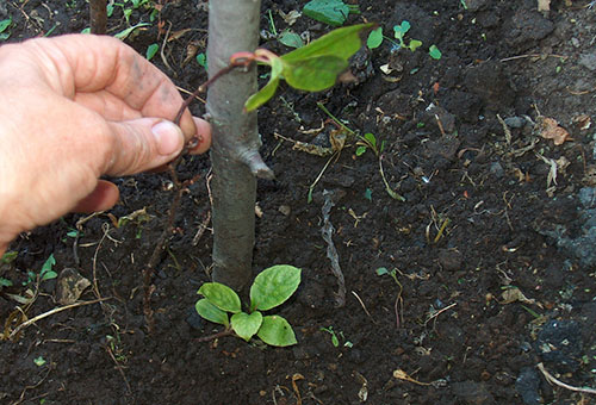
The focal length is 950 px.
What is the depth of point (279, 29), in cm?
106.6
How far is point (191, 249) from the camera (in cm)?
95.8
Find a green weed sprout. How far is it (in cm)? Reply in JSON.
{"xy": [260, 301], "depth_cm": 87.5}
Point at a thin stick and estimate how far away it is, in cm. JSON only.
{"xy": [51, 313], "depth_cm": 93.0}
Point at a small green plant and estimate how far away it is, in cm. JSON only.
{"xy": [305, 63], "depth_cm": 60.0}
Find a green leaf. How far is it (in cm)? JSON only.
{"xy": [331, 44], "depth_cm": 60.9}
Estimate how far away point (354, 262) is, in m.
0.94
